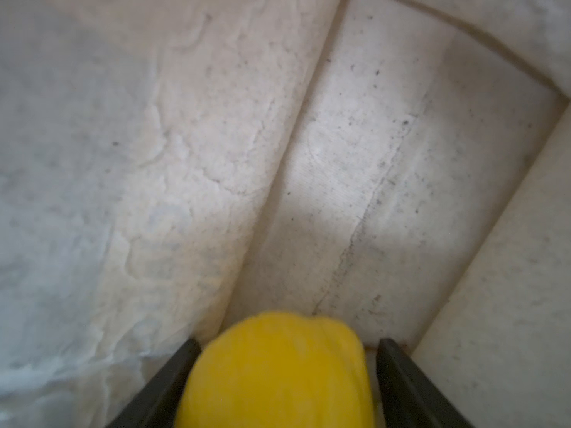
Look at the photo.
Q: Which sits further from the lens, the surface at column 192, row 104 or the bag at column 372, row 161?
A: the bag at column 372, row 161
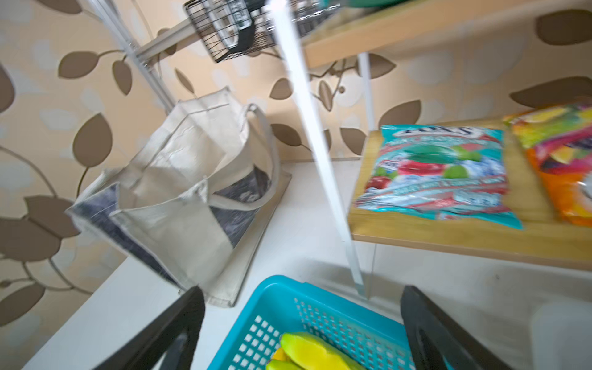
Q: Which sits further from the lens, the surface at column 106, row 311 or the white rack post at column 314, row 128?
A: the surface at column 106, row 311
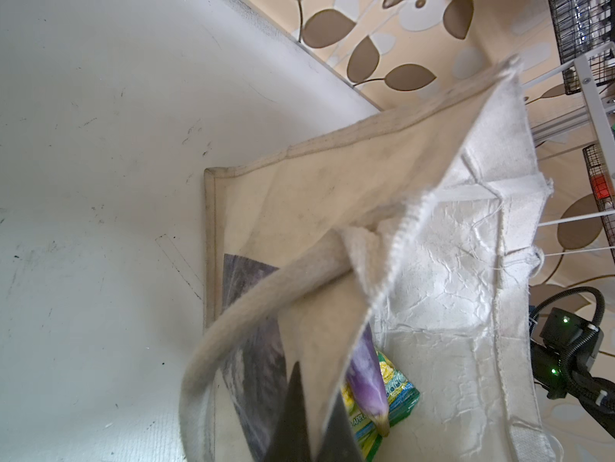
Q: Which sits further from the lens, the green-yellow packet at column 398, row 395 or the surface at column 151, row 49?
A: the surface at column 151, row 49
